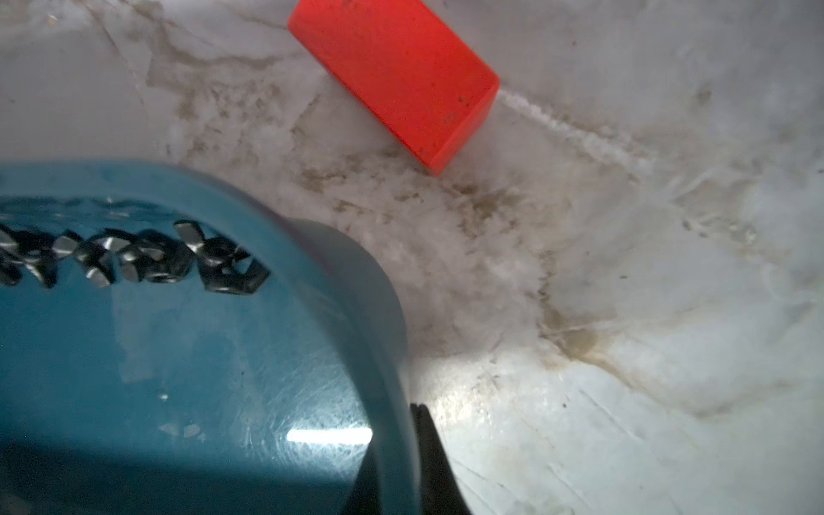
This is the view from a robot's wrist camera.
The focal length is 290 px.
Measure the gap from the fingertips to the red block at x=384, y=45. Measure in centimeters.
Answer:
The Euclidean distance from the gripper fingertips to the red block at x=384, y=45 is 11 cm.
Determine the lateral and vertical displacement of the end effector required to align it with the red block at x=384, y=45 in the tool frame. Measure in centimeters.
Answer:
The alignment correction needed for the red block at x=384, y=45 in the gripper's frame is 1 cm to the left and 10 cm up.
